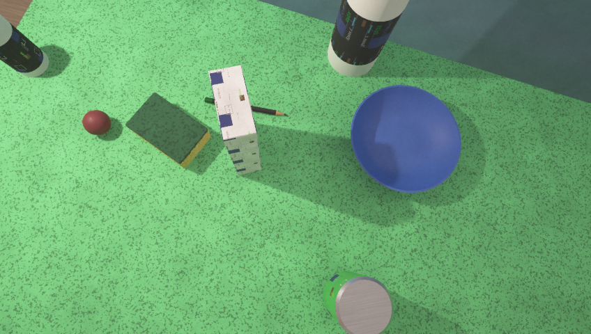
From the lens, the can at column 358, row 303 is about 42 cm away.
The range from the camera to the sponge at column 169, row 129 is 53 cm.
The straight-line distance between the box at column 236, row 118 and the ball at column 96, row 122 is 28 cm.
